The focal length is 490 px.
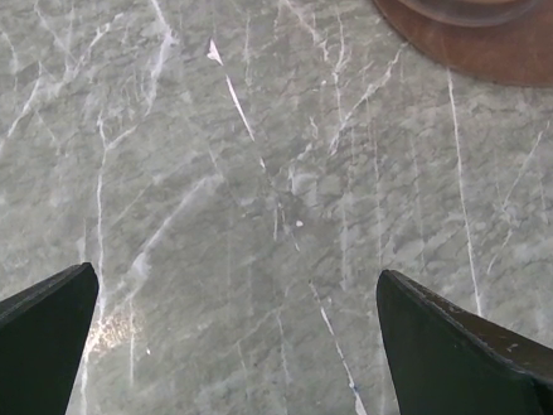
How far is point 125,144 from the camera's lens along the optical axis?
14.66 inches

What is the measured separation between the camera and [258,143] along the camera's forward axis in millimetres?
395

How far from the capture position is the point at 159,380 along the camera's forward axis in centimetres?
32.1

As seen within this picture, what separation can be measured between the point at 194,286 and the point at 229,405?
8.4cm

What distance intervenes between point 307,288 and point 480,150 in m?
0.200

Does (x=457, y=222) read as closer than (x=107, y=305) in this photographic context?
No

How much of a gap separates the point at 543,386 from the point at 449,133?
1.293 ft

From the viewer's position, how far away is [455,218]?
0.405 metres

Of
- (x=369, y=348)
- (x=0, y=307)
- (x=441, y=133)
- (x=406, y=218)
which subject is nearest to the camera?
(x=0, y=307)

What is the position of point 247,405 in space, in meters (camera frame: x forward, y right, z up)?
(0.327, -0.019, -0.133)

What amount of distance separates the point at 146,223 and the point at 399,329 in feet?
0.857

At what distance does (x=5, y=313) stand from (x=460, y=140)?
40.4 centimetres

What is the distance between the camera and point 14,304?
105mm

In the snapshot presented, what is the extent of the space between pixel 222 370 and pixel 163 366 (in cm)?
4.0

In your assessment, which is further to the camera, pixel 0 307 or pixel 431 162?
pixel 431 162

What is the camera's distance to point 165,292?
1.120 ft

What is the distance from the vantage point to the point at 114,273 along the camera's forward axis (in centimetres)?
33.9

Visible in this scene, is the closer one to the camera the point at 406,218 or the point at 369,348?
the point at 369,348

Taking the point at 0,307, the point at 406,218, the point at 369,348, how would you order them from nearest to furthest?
the point at 0,307
the point at 369,348
the point at 406,218

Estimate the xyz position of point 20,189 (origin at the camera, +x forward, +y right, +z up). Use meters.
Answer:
(0.345, -0.184, 0.013)

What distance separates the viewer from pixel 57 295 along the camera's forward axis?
119 millimetres

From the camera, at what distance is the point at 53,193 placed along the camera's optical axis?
349 millimetres

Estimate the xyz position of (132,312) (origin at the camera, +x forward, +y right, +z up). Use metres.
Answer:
(0.333, -0.099, -0.072)
